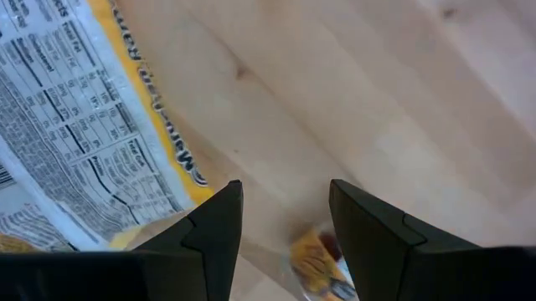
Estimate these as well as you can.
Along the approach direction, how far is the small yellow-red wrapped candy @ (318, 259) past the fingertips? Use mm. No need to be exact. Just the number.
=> 20
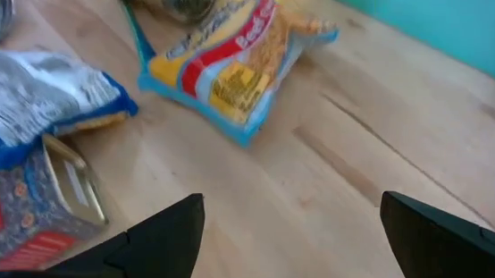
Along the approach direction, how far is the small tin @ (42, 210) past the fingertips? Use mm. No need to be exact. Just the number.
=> 45
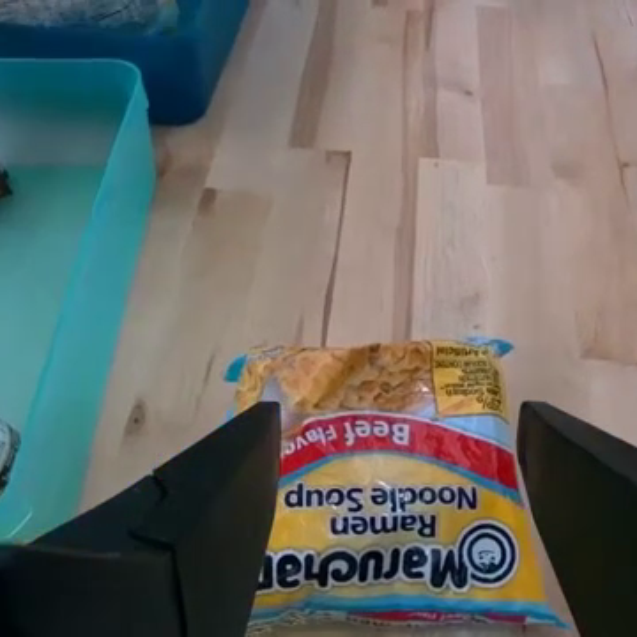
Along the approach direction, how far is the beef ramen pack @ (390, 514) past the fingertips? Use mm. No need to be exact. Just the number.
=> 69
